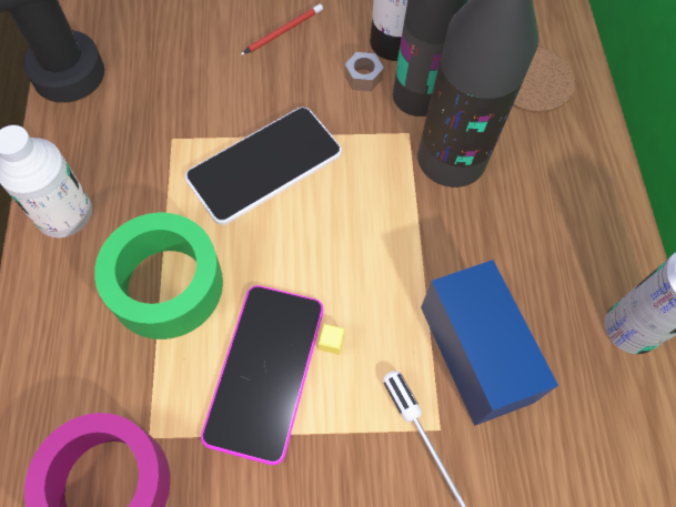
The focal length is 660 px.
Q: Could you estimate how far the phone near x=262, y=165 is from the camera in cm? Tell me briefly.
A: 70.5 cm, roughly.
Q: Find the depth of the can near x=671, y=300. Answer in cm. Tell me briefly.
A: Maybe 53.5 cm.
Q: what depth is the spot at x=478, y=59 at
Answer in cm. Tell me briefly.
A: Roughly 54.0 cm from the viewpoint.
